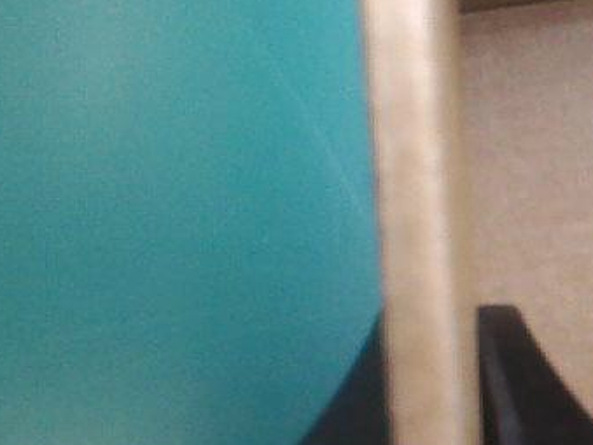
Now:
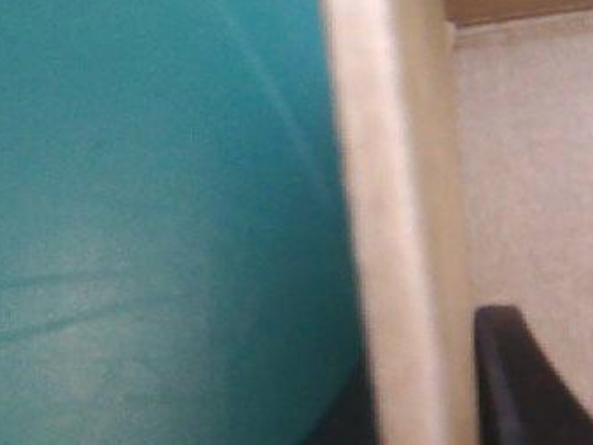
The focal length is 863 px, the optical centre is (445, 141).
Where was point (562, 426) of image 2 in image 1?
on the gripper
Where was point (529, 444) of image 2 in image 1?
on the gripper
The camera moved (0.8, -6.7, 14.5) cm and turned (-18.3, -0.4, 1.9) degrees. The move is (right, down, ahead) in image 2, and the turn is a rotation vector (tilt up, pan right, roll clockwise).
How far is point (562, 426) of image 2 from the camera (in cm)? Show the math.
Match in image 1: it moves with the camera, so can't triangulate
Estimated depth ≈ 8.5 cm
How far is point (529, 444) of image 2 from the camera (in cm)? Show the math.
Match in image 1: it moves with the camera, so can't triangulate
Estimated depth ≈ 8.2 cm
